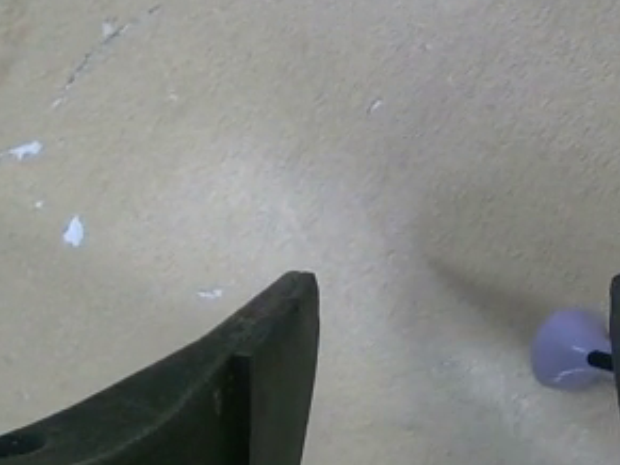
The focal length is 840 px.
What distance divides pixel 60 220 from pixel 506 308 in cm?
10.7

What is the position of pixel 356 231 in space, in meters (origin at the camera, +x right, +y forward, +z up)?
(0.010, 0.178, 0.000)

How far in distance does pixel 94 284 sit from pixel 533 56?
0.116 m

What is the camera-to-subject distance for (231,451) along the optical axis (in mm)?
100

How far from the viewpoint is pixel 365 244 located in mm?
178

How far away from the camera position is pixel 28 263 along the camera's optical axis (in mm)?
216

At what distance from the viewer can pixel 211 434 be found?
0.307 feet

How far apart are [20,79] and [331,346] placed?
94 millimetres

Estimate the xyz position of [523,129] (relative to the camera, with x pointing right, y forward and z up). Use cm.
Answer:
(4.1, 15.8, 2.0)

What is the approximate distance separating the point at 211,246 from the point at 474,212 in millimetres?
61

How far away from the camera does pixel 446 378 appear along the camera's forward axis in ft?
0.581

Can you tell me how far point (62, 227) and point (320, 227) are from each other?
65 millimetres

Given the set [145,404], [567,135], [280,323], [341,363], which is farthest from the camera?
[341,363]

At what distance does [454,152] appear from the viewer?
0.165 metres

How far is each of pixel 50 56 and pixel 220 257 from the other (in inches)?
2.34

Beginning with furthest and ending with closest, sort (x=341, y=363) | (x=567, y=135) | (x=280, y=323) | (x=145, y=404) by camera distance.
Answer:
(x=341, y=363)
(x=567, y=135)
(x=280, y=323)
(x=145, y=404)

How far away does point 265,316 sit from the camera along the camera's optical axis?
12.2 centimetres

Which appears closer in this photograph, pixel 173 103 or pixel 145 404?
pixel 145 404

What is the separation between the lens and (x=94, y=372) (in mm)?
216

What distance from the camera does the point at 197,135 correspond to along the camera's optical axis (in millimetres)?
188

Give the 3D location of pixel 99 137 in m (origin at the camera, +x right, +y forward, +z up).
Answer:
(-0.046, 0.199, 0.022)

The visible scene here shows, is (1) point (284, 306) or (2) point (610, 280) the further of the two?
(2) point (610, 280)

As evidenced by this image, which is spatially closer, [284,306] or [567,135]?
[284,306]
